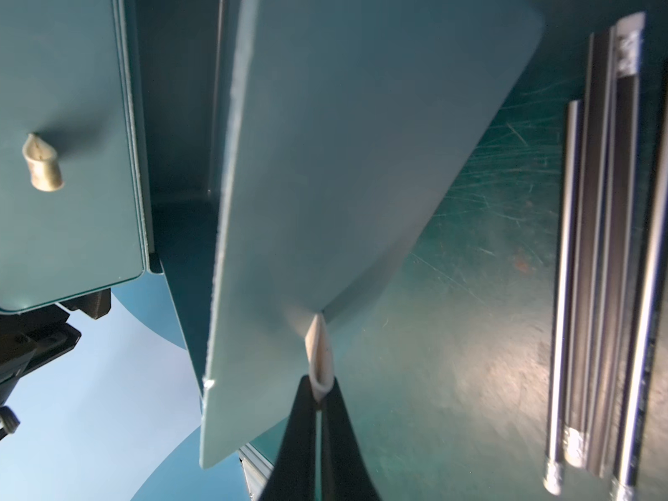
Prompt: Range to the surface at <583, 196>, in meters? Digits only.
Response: 0.14

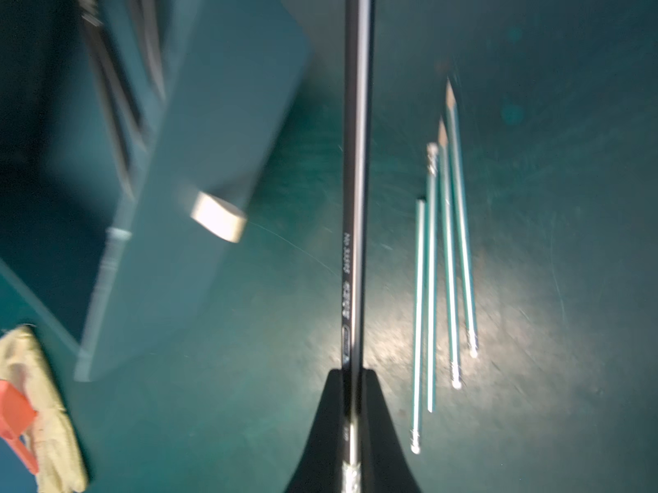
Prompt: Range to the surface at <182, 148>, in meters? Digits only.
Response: 0.11

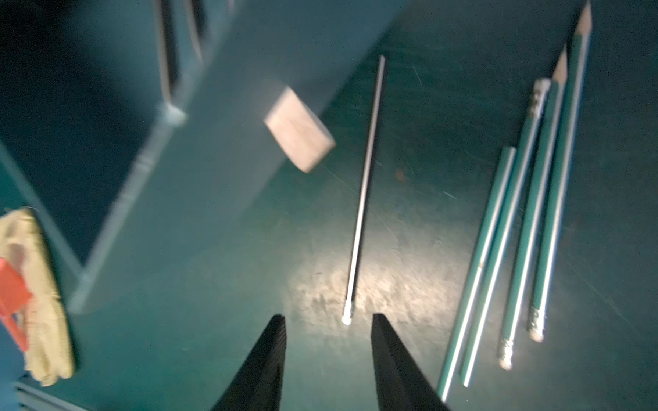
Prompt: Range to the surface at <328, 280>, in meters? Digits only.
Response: 0.21

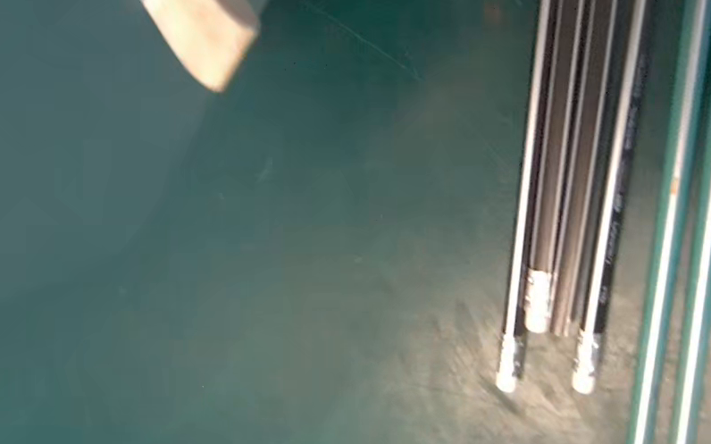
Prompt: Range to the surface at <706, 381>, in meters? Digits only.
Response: 0.17

